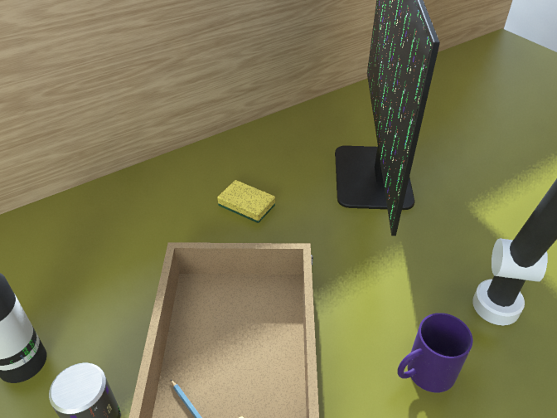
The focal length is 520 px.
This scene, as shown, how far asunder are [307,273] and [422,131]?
632 millimetres

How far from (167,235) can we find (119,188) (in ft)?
0.635

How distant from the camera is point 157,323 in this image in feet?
2.691

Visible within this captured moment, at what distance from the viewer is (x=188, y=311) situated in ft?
3.033

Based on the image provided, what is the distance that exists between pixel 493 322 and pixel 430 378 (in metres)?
0.191

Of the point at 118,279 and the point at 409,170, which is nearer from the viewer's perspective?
the point at 409,170

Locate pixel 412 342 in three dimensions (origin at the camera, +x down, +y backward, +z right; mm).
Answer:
(228, -882, 229)

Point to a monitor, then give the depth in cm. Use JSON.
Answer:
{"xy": [393, 109], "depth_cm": 94.0}

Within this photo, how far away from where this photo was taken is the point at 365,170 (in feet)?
3.957

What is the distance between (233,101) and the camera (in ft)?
4.256

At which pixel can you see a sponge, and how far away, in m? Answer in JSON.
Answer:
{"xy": [246, 201], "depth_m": 1.103}

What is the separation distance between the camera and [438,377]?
0.784 meters

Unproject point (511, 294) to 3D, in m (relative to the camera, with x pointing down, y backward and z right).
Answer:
(0.145, -0.871, 0.395)

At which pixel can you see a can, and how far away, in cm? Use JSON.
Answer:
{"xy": [83, 393], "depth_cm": 69.8}

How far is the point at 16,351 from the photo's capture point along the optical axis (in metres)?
0.783

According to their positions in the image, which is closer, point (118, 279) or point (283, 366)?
point (283, 366)

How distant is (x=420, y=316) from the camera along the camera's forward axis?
0.920 m

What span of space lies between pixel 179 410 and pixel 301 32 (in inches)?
36.48

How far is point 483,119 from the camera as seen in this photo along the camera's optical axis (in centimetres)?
138.1
